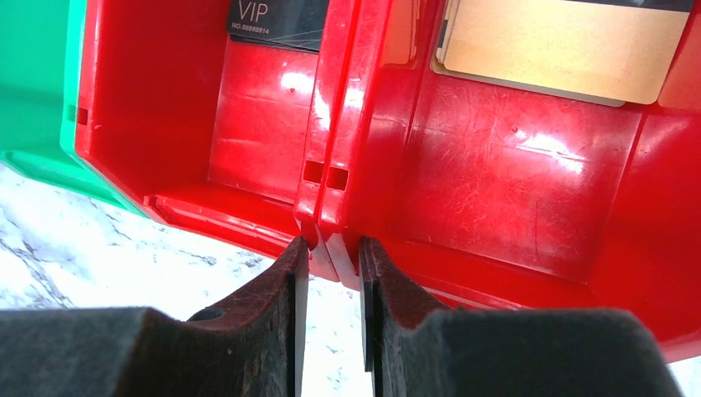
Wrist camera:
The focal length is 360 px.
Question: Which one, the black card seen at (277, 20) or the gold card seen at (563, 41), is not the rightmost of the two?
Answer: the black card

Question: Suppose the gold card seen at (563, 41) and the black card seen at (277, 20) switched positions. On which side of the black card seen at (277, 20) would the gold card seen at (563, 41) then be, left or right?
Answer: left

